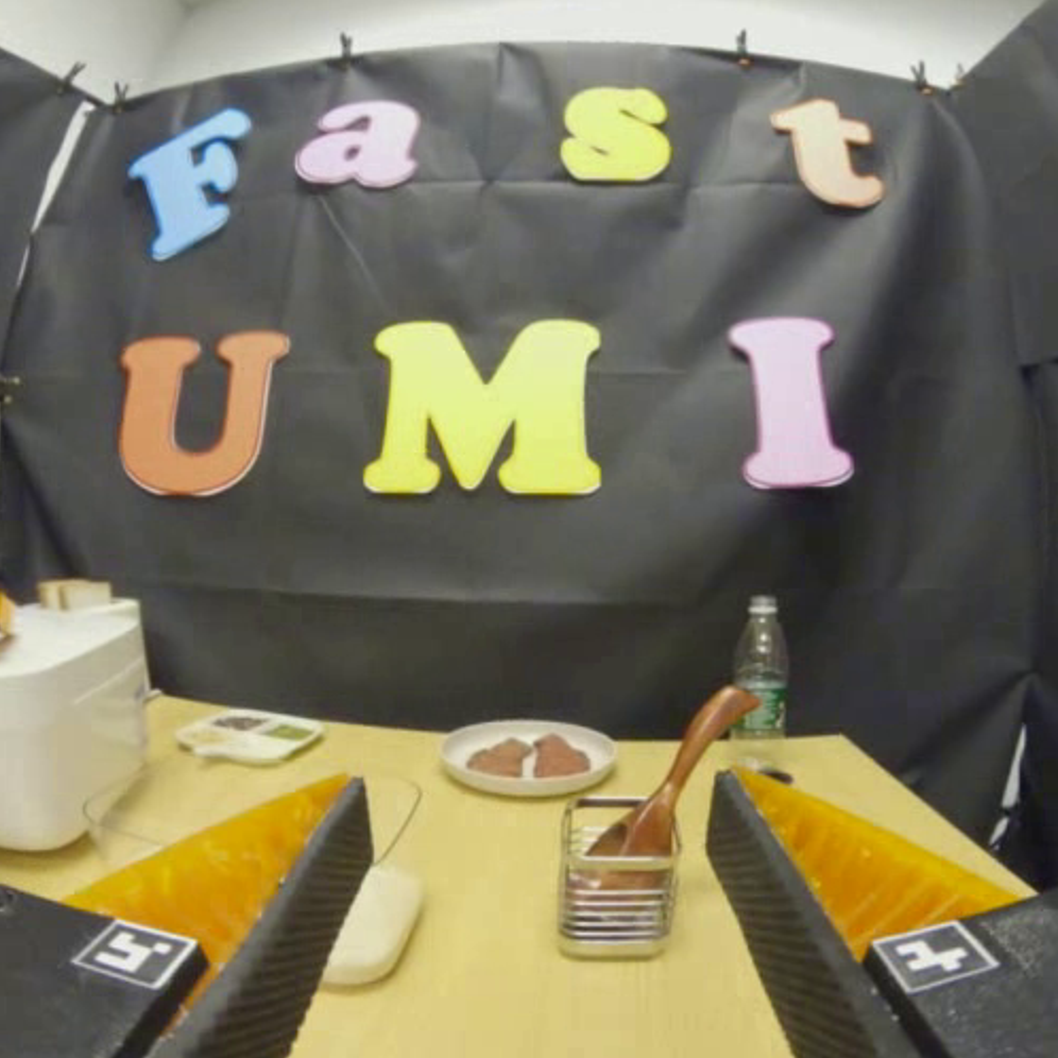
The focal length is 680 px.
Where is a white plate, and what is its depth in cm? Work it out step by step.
Location: (472, 740)
Endpoints: (442, 758), (615, 758)
Apparent size = 615 - 442 = 173 px
True size: about 20.1 cm
Distance = focal length * true size / apparent size = 680 * 20.1 / 173 = 79.0 cm
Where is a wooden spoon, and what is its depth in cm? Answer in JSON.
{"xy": [642, 835], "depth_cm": 40.1}
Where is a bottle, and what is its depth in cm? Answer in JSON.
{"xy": [763, 644], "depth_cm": 74.2}
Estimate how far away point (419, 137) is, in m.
1.054
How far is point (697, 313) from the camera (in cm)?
103.2
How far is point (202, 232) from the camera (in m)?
1.050
